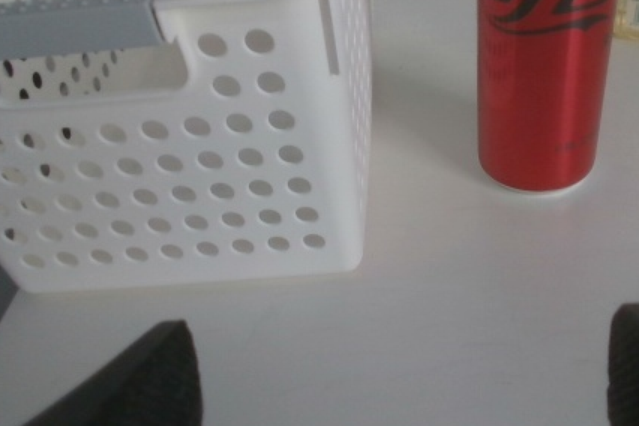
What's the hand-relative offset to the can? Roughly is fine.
6 cm to the right, 3 cm up and 17 cm forward to reach the can.

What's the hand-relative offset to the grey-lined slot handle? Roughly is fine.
11 cm to the left, 4 cm up and 11 cm forward to reach the grey-lined slot handle.

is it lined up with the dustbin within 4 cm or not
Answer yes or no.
No

